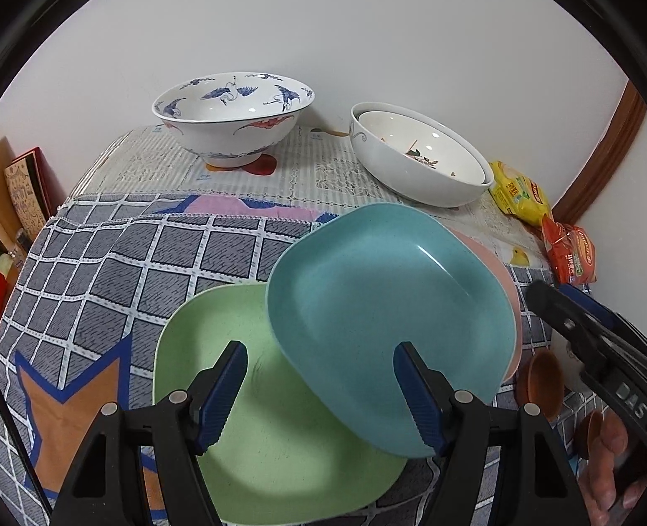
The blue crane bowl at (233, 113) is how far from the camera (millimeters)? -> 294 millimeters
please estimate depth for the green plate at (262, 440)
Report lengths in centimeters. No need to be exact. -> 12 centimeters
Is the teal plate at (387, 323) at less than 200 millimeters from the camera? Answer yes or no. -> yes
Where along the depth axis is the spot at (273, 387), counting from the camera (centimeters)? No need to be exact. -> 14 centimeters
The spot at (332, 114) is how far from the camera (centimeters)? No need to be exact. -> 35 centimeters
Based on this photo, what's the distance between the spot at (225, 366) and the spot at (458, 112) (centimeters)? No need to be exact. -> 47 centimeters
